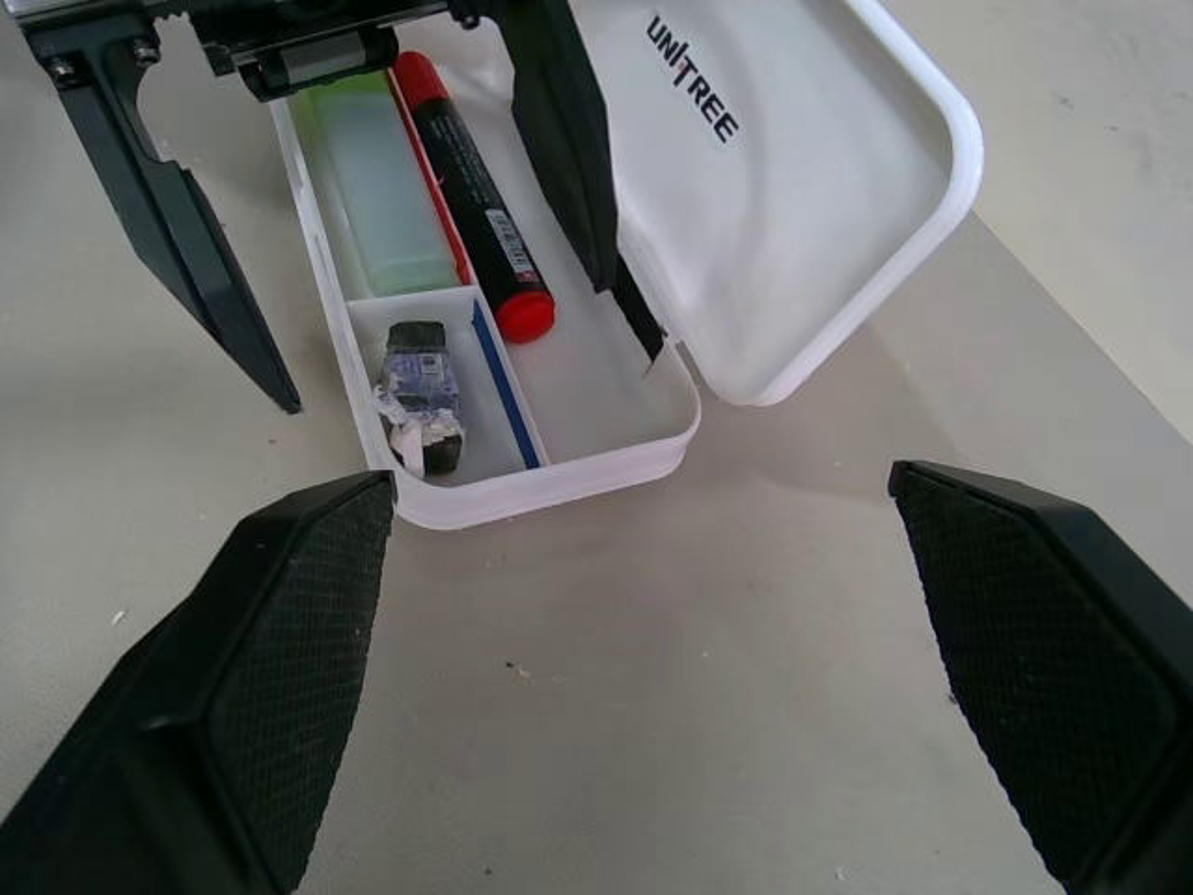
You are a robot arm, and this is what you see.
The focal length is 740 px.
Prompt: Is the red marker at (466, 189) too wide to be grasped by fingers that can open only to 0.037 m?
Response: nope

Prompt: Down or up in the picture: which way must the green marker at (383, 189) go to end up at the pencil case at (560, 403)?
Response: down

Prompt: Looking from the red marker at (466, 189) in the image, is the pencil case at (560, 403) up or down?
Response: down

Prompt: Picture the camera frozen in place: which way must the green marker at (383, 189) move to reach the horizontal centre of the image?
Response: right

